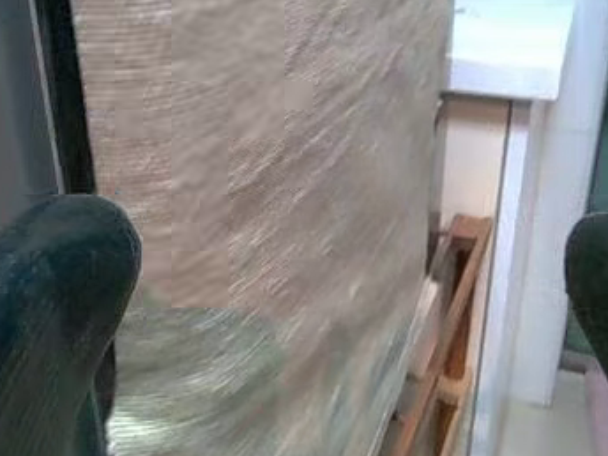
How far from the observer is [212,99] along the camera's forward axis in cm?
16.9

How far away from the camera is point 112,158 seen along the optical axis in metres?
0.149

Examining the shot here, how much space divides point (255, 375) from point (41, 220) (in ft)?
0.486

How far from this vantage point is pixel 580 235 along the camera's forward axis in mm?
103

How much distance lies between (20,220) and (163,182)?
0.078m

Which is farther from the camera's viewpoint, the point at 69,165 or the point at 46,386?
the point at 69,165

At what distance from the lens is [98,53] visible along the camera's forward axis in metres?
0.138

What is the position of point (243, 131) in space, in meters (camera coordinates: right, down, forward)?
(-0.016, -0.025, 0.187)

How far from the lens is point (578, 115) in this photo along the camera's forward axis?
1.132 metres

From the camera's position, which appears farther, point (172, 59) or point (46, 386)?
point (172, 59)

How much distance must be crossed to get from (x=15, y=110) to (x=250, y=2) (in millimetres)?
65

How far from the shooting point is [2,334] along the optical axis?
0.216 ft

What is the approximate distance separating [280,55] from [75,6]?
0.253 ft

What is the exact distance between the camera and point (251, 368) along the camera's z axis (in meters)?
0.221

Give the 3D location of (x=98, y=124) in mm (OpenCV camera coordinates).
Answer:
(-42, -21, 144)

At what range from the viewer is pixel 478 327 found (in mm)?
782

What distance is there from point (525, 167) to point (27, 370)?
678 millimetres

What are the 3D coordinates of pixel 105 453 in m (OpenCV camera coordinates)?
(-0.050, 0.056, 0.184)

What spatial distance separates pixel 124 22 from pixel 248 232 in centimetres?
7.9

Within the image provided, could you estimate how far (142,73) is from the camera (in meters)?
0.147
